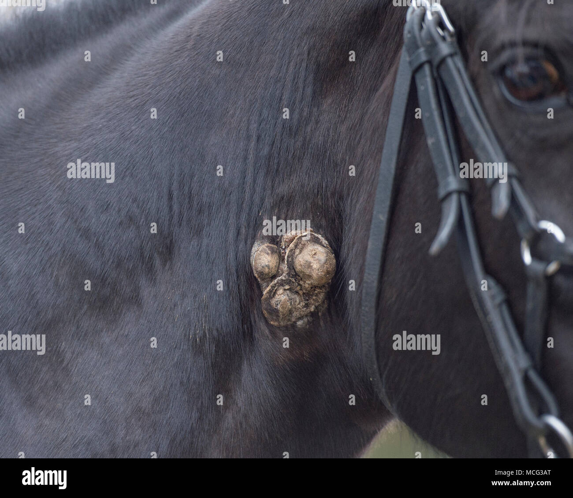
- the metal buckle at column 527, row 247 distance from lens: 556 mm.
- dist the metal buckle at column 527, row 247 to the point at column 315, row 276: 191 mm.
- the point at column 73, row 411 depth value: 753 mm.
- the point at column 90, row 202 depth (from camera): 769 mm.
